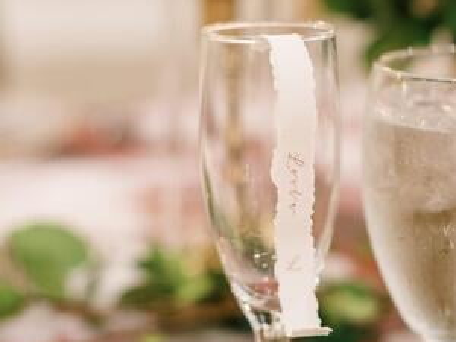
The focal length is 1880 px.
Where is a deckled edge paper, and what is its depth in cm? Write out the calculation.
Location: (295, 184)
Edge pixels: (289, 35), (298, 336)
Span in the image = sqrt((298 - 289)^2 + (336 - 35)^2) = 301 px
Actual span ≈ 10.3 cm
Distance from the camera = focal length * actual span / span in the image = 1880 * 10.3 / 301 = 64.3 cm
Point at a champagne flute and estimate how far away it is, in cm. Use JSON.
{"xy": [251, 256], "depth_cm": 68.3}
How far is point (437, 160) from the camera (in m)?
0.681
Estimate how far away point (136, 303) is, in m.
0.893
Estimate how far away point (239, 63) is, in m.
0.682
